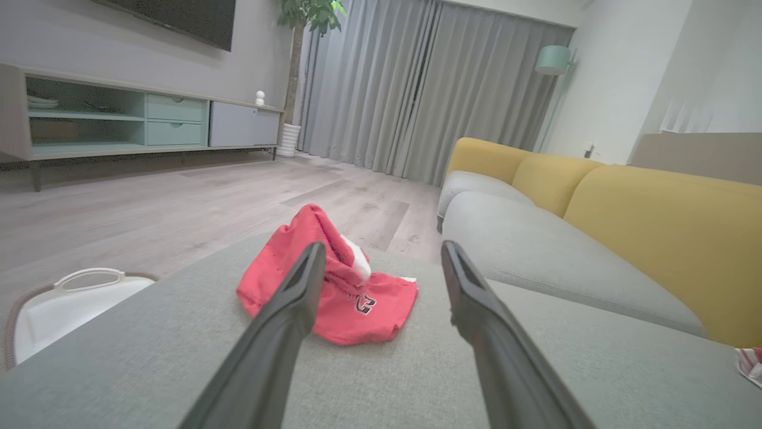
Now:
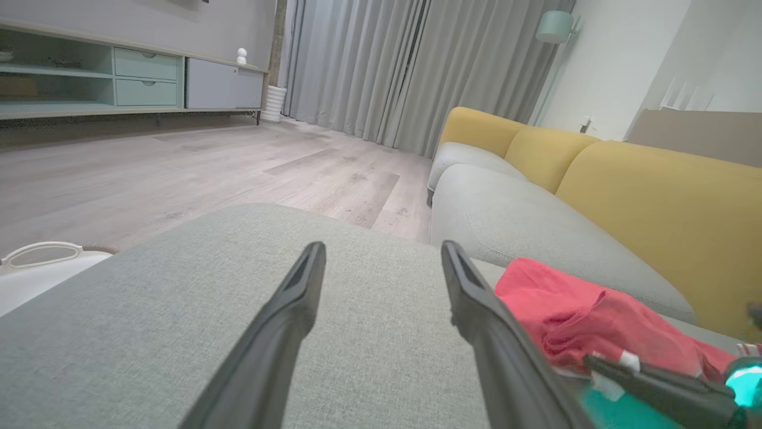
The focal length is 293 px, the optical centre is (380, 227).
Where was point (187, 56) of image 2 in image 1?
[211, 99]
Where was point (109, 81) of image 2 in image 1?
[141, 123]
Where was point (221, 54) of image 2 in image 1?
[241, 97]
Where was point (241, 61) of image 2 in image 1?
[260, 102]
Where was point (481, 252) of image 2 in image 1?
[491, 273]
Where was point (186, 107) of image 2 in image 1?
[209, 145]
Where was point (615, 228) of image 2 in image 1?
[624, 248]
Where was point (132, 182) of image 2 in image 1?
[161, 214]
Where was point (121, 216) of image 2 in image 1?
[152, 246]
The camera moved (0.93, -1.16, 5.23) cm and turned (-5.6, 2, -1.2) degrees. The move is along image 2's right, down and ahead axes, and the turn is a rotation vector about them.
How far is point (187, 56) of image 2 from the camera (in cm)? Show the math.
Same point in image 1: (211, 99)
Lens distortion: small
With the camera's turn undone = (211, 99) rotated by (5.6, -2, 1.2) degrees = (191, 56)
Disparity in x = 191 - 187 = 4 px, too small to triangulate
Estimated depth ~ 173.3 cm
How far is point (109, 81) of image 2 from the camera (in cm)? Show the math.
Same point in image 1: (141, 123)
Lens distortion: too large to triangulate
Estimated depth ~ 138.7 cm
